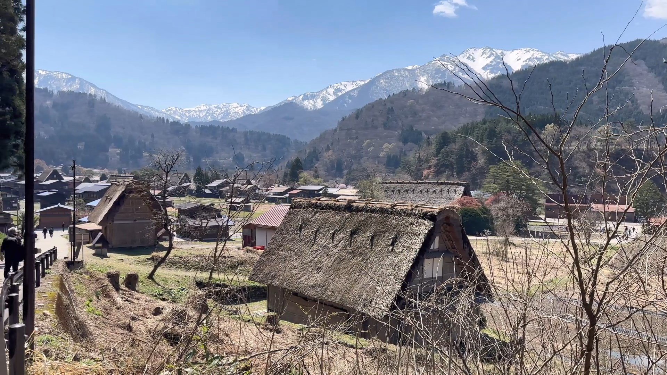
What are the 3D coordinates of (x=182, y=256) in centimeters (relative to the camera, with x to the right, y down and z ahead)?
(-788, 358, 2306)

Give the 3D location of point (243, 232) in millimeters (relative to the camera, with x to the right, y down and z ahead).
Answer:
(-6269, 3128, 30703)

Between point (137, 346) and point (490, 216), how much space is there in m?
35.2

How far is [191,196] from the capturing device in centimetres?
7194

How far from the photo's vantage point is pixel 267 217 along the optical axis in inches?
1131

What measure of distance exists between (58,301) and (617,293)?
362 inches

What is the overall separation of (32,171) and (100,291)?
9.43 meters

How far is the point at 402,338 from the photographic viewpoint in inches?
145

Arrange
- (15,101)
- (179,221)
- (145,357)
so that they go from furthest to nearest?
1. (179,221)
2. (15,101)
3. (145,357)

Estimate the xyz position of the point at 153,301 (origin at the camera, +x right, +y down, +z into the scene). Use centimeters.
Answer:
(-571, 363, 1403)

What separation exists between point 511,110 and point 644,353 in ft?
6.14

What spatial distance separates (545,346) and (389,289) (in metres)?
8.18

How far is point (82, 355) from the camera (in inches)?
221

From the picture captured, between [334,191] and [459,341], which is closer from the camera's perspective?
[459,341]

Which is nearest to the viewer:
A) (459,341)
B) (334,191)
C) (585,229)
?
(585,229)

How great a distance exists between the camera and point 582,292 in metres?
2.28

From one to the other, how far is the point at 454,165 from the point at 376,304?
6494 cm

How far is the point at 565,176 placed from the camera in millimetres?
2162

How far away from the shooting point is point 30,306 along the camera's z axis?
5.05 metres

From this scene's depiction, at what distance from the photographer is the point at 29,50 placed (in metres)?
4.65

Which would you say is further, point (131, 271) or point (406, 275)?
point (131, 271)

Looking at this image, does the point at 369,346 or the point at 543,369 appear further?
the point at 369,346

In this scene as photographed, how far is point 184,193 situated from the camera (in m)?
20.9
